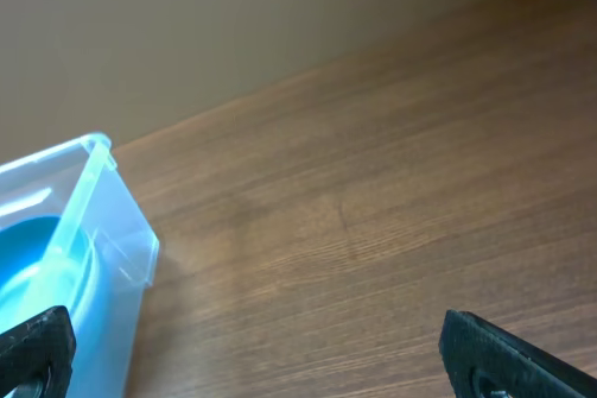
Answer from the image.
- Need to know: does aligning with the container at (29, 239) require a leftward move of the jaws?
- yes
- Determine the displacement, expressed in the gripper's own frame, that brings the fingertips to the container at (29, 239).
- left 254 millimetres, down 149 millimetres, forward 271 millimetres
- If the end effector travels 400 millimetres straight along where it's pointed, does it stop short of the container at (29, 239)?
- no
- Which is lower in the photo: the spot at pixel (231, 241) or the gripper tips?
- the gripper tips
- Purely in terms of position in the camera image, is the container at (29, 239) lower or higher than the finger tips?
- higher
